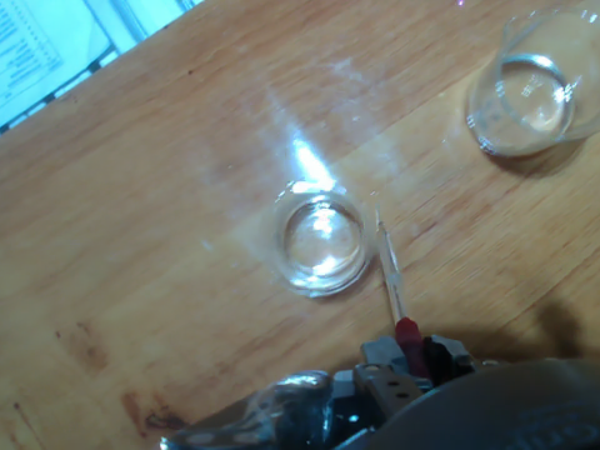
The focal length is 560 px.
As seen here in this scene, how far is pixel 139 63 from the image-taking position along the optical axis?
457 mm

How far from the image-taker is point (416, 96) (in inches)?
17.31

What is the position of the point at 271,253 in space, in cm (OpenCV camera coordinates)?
(-2.2, 2.2, 44.4)

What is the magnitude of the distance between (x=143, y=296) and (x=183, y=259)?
43mm

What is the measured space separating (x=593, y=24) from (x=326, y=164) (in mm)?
230

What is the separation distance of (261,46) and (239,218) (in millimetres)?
137

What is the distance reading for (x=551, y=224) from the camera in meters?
0.428

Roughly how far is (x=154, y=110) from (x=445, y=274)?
263 mm

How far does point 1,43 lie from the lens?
463 mm

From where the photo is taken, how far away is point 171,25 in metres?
0.457

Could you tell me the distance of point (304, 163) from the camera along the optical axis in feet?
1.458

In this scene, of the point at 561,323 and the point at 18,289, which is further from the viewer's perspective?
the point at 18,289

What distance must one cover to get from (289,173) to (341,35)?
116mm

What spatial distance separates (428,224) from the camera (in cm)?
43.6

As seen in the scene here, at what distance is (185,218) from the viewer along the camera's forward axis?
0.450 m

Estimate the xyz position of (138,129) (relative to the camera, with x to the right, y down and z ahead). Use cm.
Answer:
(-12.9, -7.6, 45.5)

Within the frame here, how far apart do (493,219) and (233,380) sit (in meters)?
0.237

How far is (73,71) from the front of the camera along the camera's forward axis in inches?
18.15

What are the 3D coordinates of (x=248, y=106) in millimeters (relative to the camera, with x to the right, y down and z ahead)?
(-41, -93, 449)

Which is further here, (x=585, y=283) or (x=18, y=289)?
(x=18, y=289)
